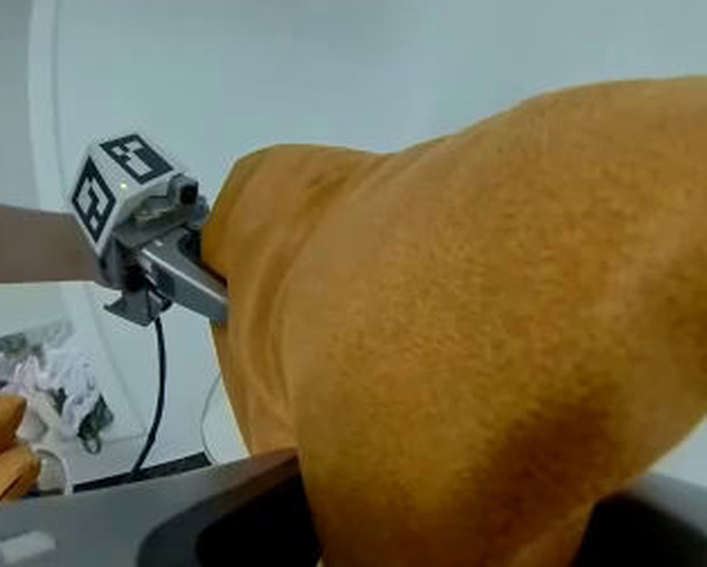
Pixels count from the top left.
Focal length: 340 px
Prompt: How far does the camera sit from point (284, 61)? (Unit: meters)
Response: 1.30 m

Prompt: i need the depth for point (305, 122)
(Unit: meters)
Response: 1.40 m

Prompt: Could you work out the distance between point (305, 122) and point (284, 61)? (Unit: meters)
Response: 0.27 m

Prompt: Any idea how far point (327, 129) is from point (172, 399)? (Unit: meters)
Response: 1.43 m

Prompt: Work out how far point (131, 289) is from the camera's viewpoint. (Unit: meters)
Response: 0.30 m

